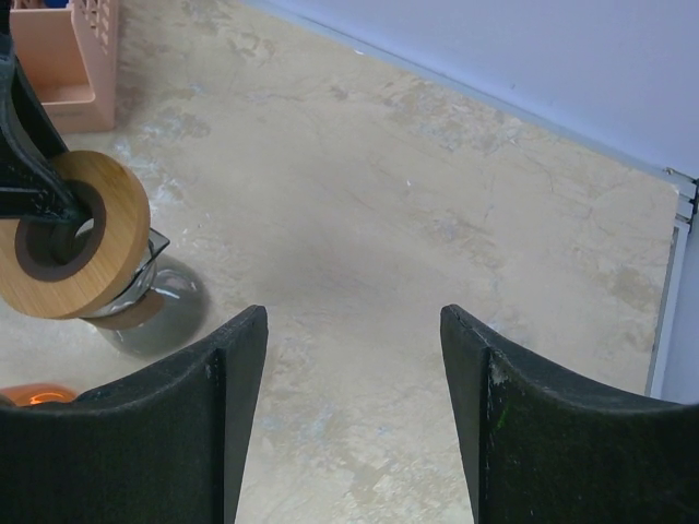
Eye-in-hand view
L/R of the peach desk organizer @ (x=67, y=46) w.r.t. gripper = left
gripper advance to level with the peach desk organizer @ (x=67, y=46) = 34.5 cm
